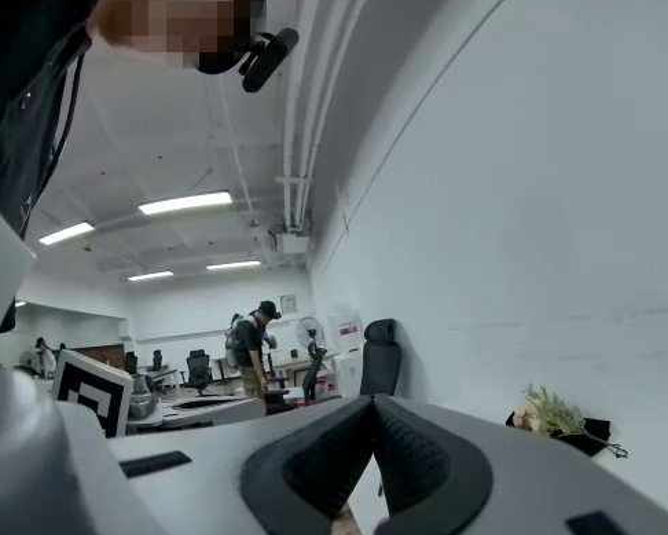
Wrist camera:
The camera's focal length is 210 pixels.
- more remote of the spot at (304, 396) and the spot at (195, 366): the spot at (195, 366)
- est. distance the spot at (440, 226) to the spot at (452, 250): 0.14 m
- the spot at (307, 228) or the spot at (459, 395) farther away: the spot at (307, 228)
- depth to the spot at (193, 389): 3.57 m
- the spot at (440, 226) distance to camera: 0.83 m
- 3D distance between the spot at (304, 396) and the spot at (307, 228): 2.86 m
